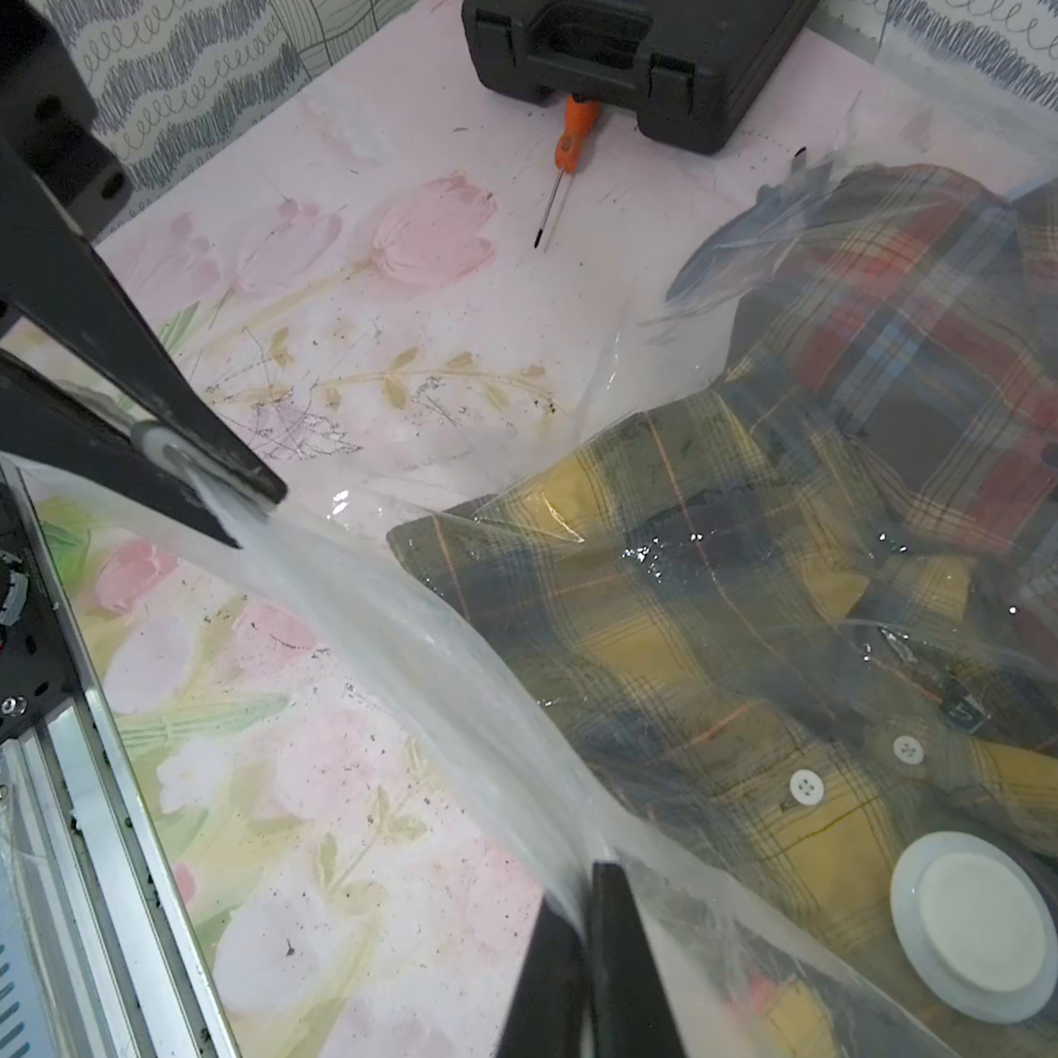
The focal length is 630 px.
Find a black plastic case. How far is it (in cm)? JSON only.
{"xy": [676, 60], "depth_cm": 42.3}
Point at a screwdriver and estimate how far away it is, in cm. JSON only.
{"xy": [582, 110], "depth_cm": 49.0}
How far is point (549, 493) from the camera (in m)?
0.365
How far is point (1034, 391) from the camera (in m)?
0.318
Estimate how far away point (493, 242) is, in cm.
48.9
